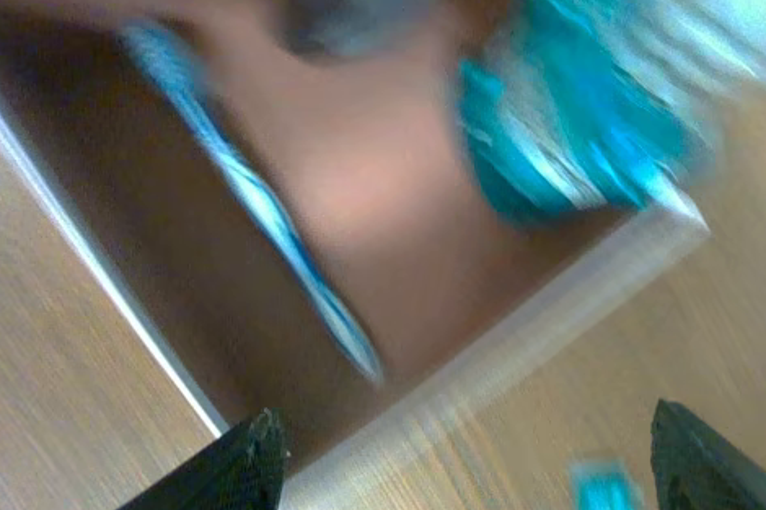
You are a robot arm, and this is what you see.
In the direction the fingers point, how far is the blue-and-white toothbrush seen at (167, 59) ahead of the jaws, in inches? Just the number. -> 7.4
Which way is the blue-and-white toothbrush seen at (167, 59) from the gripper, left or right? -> left
